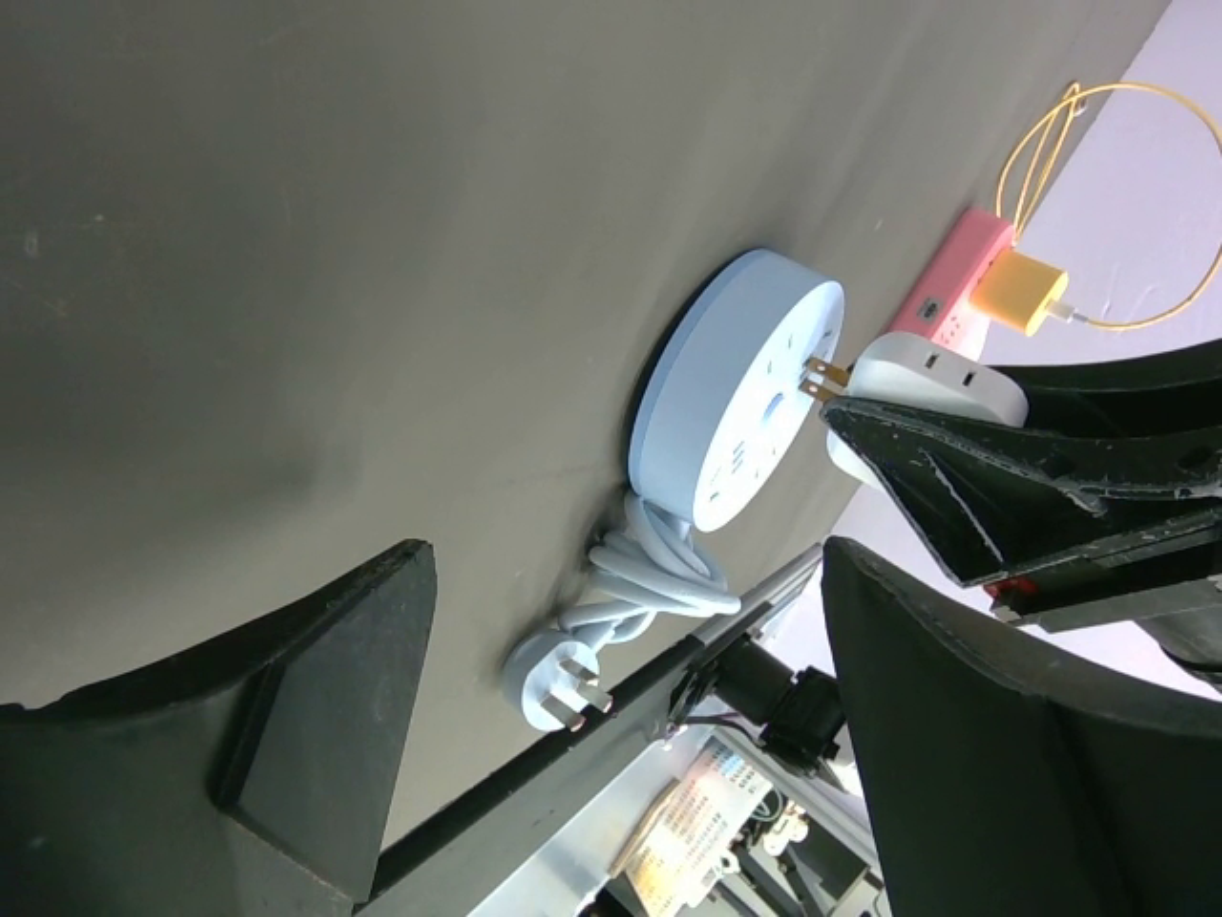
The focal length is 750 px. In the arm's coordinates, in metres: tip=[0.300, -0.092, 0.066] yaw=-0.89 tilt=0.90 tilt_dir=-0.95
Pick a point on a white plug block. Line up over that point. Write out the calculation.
White plug block: at (905, 371)
Spot straight below the gripper: (441, 427)
Offset right in the picture ≈ 0.127 m
Offset up in the picture ≈ -0.042 m (as if seen from straight overhead; perspective puts the point's pixel above the landing spot)
Picture right, in the arm's axes = (cos(yaw), sin(yaw)) = (cos(-0.89), sin(-0.89)) = (0.629, -0.777)
Picture up, in the arm's axes = (-sin(yaw), cos(yaw)) = (0.777, 0.629)
Move = offset right × picture right + offset up × picture up = 0.127 × (0.629, -0.777) + (-0.042) × (0.777, 0.629) = (0.047, -0.125) m
Target = tip + move = (0.300, -0.092) + (0.047, -0.125) = (0.347, -0.217) m
Distance to move = √(0.047² + (-0.125)²) = 0.134 m
Already lined up (within 0.02 m)? 0.134 ≥ 0.02, so no
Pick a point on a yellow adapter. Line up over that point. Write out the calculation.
Yellow adapter: at (1020, 287)
Spot straight below the gripper: (441, 427)
Offset right in the picture ≈ 0.396 m
Offset up in the picture ≈ -0.186 m (as if seen from straight overhead; perspective puts the point's pixel above the landing spot)
Picture right, in the arm's axes = (cos(yaw), sin(yaw)) = (cos(-0.89), sin(-0.89)) = (0.629, -0.777)
Picture up, in the arm's axes = (-sin(yaw), cos(yaw)) = (0.777, 0.629)
Move = offset right × picture right + offset up × picture up = 0.396 × (0.629, -0.777) + (-0.186) × (0.777, 0.629) = (0.105, -0.425) m
Target = tip + move = (0.300, -0.092) + (0.105, -0.425) = (0.405, -0.517) m
Distance to move = √(0.105² + (-0.425)²) = 0.438 m
Already lined up (within 0.02 m)? 0.438 ≥ 0.02, so no
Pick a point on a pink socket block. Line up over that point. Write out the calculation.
Pink socket block: at (936, 314)
Spot straight below the gripper: (441, 427)
Offset right in the picture ≈ 0.361 m
Offset up in the picture ≈ -0.204 m (as if seen from straight overhead; perspective puts the point's pixel above the landing spot)
Picture right, in the arm's axes = (cos(yaw), sin(yaw)) = (cos(-0.89), sin(-0.89)) = (0.629, -0.777)
Picture up, in the arm's axes = (-sin(yaw), cos(yaw)) = (0.777, 0.629)
Move = offset right × picture right + offset up × picture up = 0.361 × (0.629, -0.777) + (-0.204) × (0.777, 0.629) = (0.069, -0.409) m
Target = tip + move = (0.300, -0.092) + (0.069, -0.409) = (0.369, -0.501) m
Distance to move = √(0.069² + (-0.409)²) = 0.415 m
Already lined up (within 0.02 m)? 0.415 ≥ 0.02, so no
